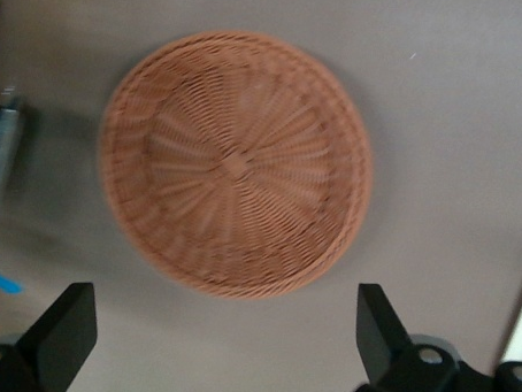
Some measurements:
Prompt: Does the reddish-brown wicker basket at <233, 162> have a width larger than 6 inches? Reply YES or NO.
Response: YES

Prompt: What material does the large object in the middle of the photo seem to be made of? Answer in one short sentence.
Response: It seems to be made of woven wicker.

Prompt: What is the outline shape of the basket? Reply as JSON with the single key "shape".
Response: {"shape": "round"}

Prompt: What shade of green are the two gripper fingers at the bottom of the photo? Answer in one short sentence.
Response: The gripper fingers are black, not green.

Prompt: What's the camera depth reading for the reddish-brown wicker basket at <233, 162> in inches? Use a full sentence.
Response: The camera's distance to the reddish-brown wicker basket at <233, 162> comes out to 19.9 inches.

